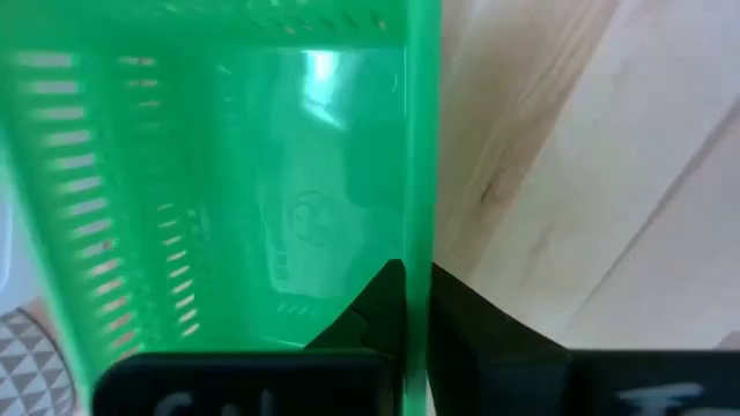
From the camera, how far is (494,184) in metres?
0.151

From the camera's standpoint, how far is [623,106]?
0.419ft

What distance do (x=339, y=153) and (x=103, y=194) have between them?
97 millimetres

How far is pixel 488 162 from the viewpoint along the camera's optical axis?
15.0 centimetres

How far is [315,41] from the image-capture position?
15.0cm

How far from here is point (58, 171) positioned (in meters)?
0.135

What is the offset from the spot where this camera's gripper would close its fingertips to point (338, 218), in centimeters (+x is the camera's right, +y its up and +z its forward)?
(-2.7, 1.6, 6.5)

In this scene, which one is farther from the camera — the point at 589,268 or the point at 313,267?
the point at 313,267

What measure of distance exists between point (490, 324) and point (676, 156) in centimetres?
10.8

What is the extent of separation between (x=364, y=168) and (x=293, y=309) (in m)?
0.087

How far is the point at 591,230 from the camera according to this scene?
142 mm

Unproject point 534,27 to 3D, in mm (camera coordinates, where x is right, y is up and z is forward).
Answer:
(57, 65, 131)

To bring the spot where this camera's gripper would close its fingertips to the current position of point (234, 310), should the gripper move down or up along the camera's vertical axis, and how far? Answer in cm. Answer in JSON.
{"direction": "down", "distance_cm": 3.4}

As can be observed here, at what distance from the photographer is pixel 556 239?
0.484 ft

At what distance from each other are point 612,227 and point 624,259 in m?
0.014

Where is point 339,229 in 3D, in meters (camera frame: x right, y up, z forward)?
(-0.016, -0.008, 0.176)

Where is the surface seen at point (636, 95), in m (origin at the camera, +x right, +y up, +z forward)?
(0.089, 0.040, 0.126)

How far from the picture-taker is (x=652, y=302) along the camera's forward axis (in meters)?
0.140

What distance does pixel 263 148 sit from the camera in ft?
0.569

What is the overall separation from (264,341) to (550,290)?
5.87 inches

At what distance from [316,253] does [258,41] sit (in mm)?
98

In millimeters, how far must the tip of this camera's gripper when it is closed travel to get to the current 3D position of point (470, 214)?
60

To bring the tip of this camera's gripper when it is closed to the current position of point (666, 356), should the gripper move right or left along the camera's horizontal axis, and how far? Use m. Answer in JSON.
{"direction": "right", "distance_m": 0.018}

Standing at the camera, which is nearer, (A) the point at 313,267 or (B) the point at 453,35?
(B) the point at 453,35

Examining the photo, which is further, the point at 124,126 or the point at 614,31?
the point at 124,126
